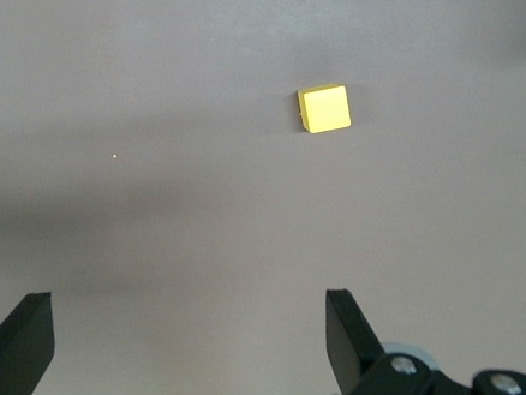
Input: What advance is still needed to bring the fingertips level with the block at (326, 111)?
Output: 15.2 inches
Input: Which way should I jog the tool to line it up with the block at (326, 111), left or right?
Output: right
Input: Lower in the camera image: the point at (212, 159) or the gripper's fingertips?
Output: the gripper's fingertips
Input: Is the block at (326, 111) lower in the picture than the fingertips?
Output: no
